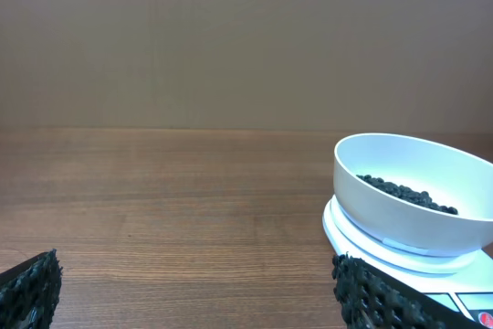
lateral move to align with the white bowl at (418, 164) - 26 centimeters to the right
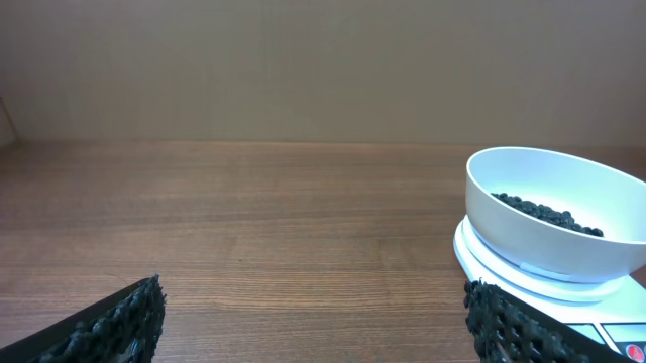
lateral move to align with the scale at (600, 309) - 23 centimeters to the right
